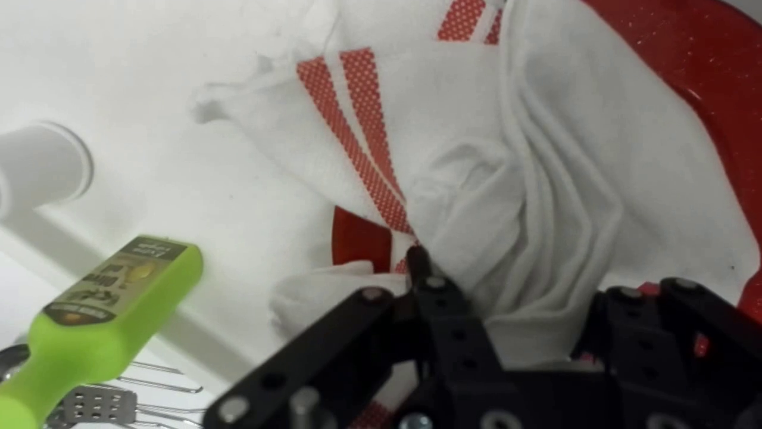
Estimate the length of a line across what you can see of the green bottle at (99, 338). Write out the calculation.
Physical span: about 4.6 cm
Edge pixels: (64, 292), (123, 370)
Apparent span = sqrt((123 - 64)^2 + (370 - 292)^2) = 98 px
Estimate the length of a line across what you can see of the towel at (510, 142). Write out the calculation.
Physical span: about 9.1 cm
Edge pixels: (426, 247), (606, 23)
Apparent span = sqrt((606 - 426)^2 + (247 - 23)^2) = 287 px
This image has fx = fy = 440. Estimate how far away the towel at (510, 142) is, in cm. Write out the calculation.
Depth = focal length * physical span / apparent span = 440 * 9.1 / 287 = 14.0 cm
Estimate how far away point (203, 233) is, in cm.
25.5
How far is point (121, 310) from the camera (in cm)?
19.5
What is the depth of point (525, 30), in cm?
13.2
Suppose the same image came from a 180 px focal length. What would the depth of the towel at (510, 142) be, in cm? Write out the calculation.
Depth = focal length * physical span / apparent span = 180 * 9.1 / 287 = 5.7 cm
